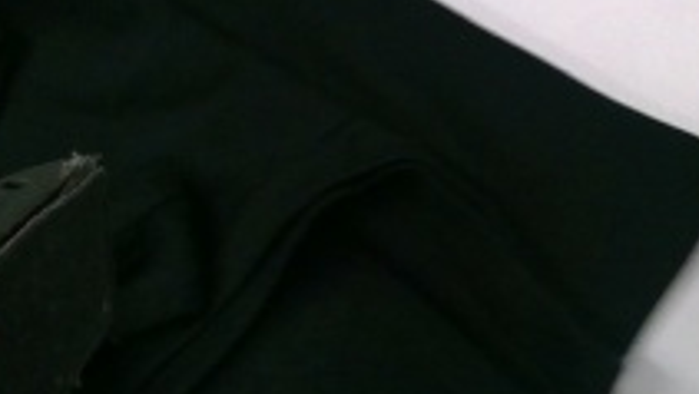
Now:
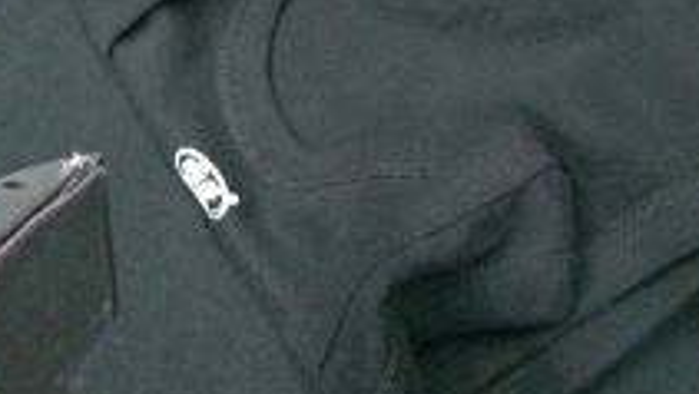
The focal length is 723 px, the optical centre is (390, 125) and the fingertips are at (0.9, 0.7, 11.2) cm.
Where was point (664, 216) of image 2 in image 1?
[257, 214]
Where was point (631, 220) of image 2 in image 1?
[240, 223]
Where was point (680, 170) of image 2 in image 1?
[266, 178]
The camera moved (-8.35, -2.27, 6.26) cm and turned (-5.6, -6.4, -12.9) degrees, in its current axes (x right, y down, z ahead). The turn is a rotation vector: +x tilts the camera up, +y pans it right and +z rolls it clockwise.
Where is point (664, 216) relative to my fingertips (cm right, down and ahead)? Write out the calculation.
In image 1: (257, 214)
Lens distortion: small
With the camera's turn undone = (257, 214) rotated by (5.6, 6.4, 12.9) degrees = (331, 120)
Disparity in x = 331 - 664 = -333 px
Pixels from centre = 331 - 390 = -59 px
Depth = (focal length * move right - pixels from centre * move ahead) / disparity = (723 * (-8.35) - (-59) * 6.26) / (-333) = (-6037.05 - (-369.34)) / (-333) = -5667.71 / (-333) = 17.0 cm
Right of the camera = (x - centre x) * depth / focal length = (664 - 390) * 17.0 / 723 = 6.4 cm
Down from the camera = (y - centre y) * depth / focal length = (216 - 125) * 17.0 / 723 = 2.1 cm
Offset = (right, down, depth) - fingertips = (6.4, 2.1, 17.0) - (0.9, 0.7, 11.2) = (5.5, 1.4, 5.8) cm
If I closed now, would that point be between the fingertips? no
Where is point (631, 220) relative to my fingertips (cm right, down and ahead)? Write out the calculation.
In image 1: (240, 223)
Lens distortion: small
With the camera's turn undone = (240, 223) rotated by (5.6, 6.4, 12.9) degrees = (313, 125)
Disparity in x = 313 - 631 = -318 px
Pixels from centre = 313 - 390 = -77 px
Depth = (focal length * move right - pixels from centre * move ahead) / disparity = (723 * (-8.35) - (-77) * 6.26) / (-318) = (-6037.05 - (-482.02)) / (-318) = -5555.03 / (-318) = 17.5 cm
Right of the camera = (x - centre x) * depth / focal length = (631 - 390) * 17.5 / 723 = 5.8 cm
Down from the camera = (y - centre y) * depth / focal length = (220 - 125) * 17.5 / 723 = 2.3 cm
Offset = (right, down, depth) - fingertips = (5.8, 2.3, 17.5) - (0.9, 0.7, 11.2) = (4.9, 1.6, 6.3) cm
If I closed now, would that point be between the fingertips? no
